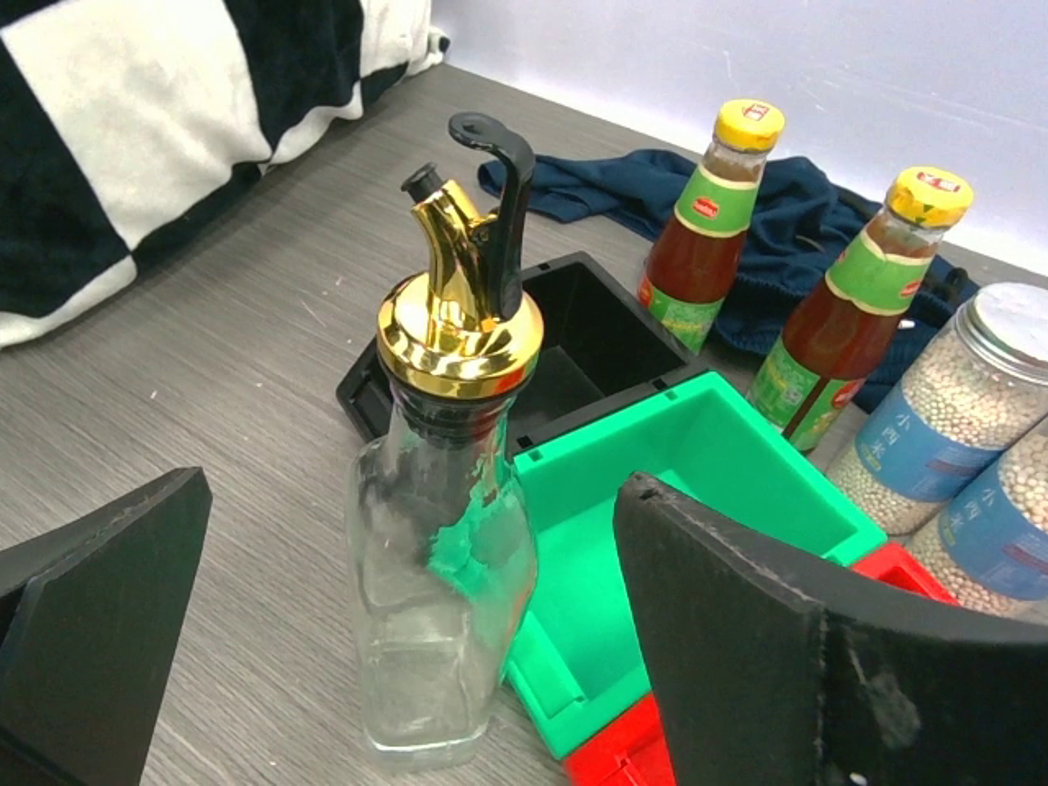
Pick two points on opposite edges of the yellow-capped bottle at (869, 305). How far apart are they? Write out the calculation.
True size: about 4.6 cm
Opposite edges: (827, 273), (898, 327)
Size in the image = sqrt((898 - 827)^2 + (327 - 273)^2) = 89 px
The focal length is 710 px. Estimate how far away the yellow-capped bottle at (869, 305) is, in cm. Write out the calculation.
Depth = focal length * true size / size in the image = 710 * 4.6 / 89 = 36.7 cm
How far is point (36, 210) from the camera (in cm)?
43.5
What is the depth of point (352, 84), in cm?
62.8
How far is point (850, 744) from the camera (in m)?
0.07
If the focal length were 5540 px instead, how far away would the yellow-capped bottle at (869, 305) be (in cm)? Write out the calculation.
Depth = focal length * true size / size in the image = 5540 * 4.6 / 89 = 286.3 cm
